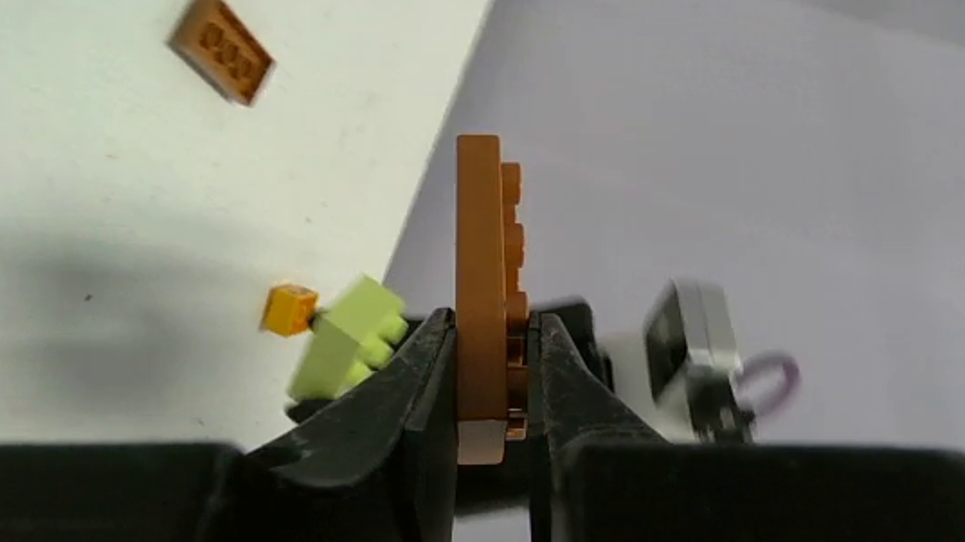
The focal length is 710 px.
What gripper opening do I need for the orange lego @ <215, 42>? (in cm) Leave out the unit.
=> 3.5
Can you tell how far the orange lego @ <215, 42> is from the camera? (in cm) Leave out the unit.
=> 36.3
